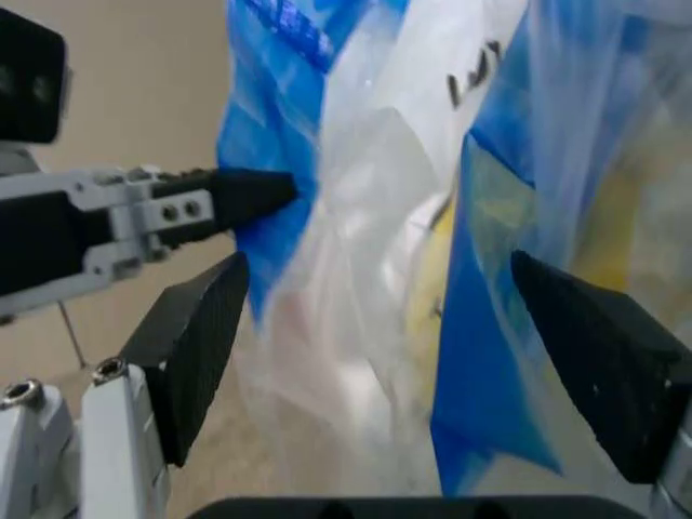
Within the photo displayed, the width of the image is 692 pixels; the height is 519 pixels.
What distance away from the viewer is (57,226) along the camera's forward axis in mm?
132

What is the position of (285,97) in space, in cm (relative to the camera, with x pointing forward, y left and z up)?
(13.5, 2.2, 4.8)

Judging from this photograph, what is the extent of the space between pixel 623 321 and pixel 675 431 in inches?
0.74

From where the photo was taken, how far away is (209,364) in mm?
99

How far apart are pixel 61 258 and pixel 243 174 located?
0.07 metres

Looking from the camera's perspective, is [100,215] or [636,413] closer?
[636,413]

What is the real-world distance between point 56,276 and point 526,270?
17.4 cm

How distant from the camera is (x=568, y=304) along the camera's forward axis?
0.318ft

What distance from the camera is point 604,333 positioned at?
0.08 m

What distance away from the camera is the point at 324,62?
133 millimetres

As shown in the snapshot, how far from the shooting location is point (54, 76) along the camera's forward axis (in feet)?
0.53

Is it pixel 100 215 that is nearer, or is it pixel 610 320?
pixel 610 320

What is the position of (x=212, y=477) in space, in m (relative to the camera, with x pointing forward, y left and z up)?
(0.799, 0.298, -0.372)

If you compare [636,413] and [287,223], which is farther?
[287,223]

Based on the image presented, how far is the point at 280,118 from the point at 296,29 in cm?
2.6

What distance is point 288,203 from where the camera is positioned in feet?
0.51

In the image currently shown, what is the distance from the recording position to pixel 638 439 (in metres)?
0.07

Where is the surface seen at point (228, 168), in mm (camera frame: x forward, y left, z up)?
(155, 50, 31)

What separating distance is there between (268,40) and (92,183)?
80 millimetres

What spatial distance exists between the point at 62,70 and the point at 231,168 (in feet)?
0.30

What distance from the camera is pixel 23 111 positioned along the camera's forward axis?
0.505 ft
